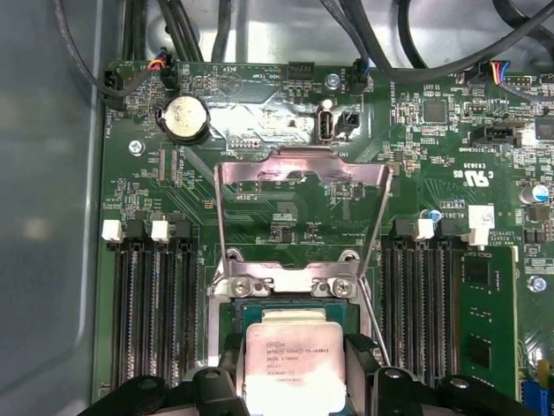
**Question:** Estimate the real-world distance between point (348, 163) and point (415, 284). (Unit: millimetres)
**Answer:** It comes to 66 mm.

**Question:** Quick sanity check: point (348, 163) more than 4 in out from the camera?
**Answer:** Yes

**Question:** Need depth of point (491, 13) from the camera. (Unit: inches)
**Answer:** The depth is 7.8 in.

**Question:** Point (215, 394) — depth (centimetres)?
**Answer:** About 9.6 cm.

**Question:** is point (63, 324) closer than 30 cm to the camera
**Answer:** Yes

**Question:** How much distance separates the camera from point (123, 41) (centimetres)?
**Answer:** The depth is 18.6 cm.

